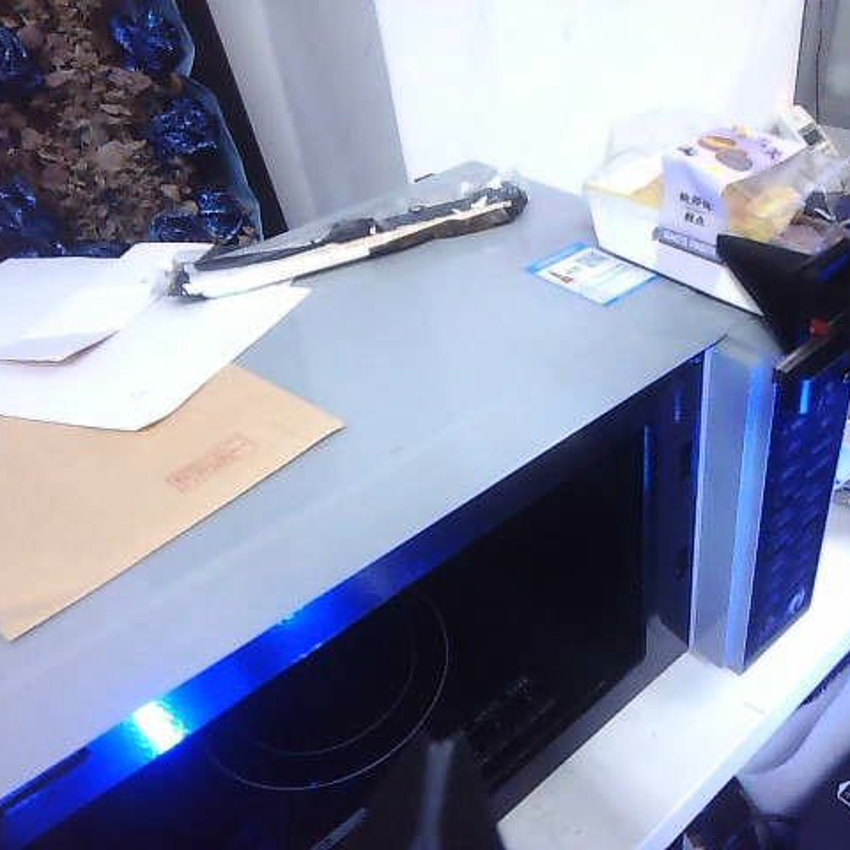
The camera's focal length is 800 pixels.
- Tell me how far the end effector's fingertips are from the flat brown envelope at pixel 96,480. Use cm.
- 28.8 centimetres.
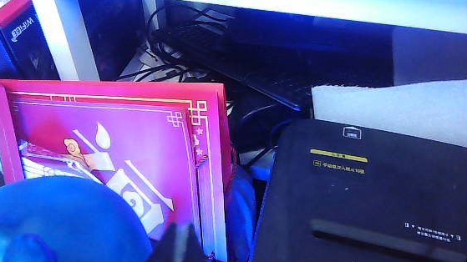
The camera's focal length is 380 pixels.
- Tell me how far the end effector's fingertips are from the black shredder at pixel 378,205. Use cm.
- 39.9 centimetres.
